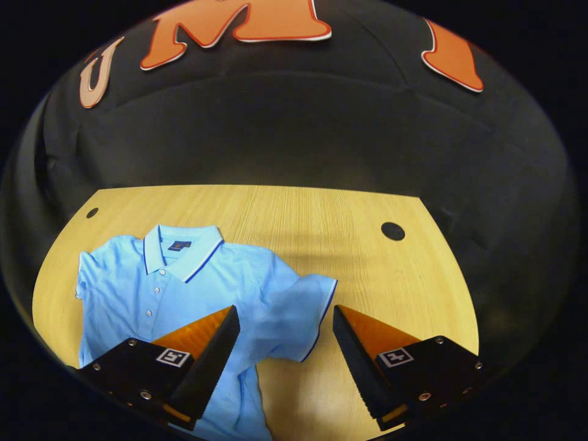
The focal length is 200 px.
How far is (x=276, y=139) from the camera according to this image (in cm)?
34.9

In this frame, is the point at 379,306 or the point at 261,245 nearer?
the point at 379,306

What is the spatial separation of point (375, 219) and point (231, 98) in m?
0.382

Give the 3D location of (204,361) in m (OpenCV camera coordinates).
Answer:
(-0.042, 0.078, 0.064)

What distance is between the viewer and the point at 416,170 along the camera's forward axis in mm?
368

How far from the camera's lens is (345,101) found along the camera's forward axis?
0.892 feet

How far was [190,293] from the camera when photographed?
0.239 m

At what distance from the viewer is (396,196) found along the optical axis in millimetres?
442

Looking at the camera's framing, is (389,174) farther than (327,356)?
Yes

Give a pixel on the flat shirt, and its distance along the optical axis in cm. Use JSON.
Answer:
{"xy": [179, 288], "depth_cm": 24.2}

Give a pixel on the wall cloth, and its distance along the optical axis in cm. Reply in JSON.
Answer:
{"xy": [283, 135], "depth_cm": 34.0}

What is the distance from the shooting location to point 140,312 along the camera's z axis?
7.52 inches

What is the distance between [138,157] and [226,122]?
11.26 inches

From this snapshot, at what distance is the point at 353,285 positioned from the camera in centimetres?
26.4

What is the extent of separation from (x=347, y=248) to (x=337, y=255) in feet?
0.080

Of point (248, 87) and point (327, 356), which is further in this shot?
point (248, 87)

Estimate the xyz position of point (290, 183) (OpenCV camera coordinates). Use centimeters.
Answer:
(-0.9, -9.6, 44.3)

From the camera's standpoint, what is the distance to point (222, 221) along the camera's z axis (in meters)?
0.361

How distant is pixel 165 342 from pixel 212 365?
30mm
